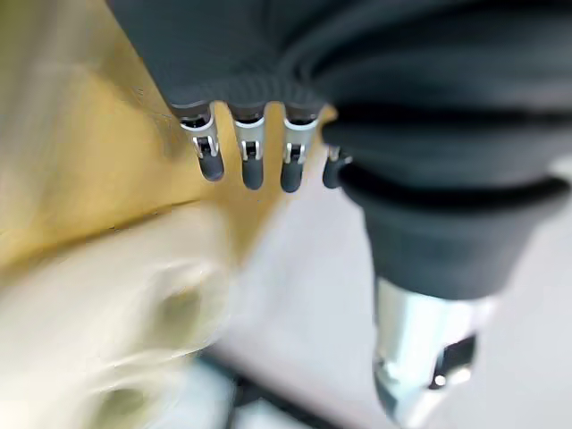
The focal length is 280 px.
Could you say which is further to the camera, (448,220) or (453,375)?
(453,375)

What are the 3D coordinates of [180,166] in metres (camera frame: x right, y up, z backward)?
(-0.064, 0.038, -0.161)

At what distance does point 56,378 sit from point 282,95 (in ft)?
0.570

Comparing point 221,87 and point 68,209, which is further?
point 68,209

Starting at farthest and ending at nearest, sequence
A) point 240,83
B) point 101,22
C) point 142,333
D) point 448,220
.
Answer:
point 142,333
point 101,22
point 240,83
point 448,220

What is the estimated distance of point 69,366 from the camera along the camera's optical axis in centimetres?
14.0

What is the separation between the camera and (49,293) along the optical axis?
115mm

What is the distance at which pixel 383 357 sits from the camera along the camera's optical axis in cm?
11.9

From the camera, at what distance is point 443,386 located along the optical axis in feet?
0.405

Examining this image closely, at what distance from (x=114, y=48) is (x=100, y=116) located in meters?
0.028

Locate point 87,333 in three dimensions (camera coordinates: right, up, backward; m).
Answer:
(-0.093, -0.046, -0.126)

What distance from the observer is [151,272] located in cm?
15.5

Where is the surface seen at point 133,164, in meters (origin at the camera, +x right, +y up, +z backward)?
(-0.077, 0.033, -0.135)

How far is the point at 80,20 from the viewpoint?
10.3cm

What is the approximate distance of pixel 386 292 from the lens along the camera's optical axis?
105mm

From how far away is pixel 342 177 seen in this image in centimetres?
7.7

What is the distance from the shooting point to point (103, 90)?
114 millimetres

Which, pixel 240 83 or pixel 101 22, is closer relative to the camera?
pixel 240 83

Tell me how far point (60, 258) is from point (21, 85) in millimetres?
68

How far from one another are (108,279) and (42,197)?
0.151 feet

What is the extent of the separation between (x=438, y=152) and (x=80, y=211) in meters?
0.141

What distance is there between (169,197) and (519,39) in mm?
166

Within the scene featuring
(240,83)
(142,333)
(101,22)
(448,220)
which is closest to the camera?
(448,220)
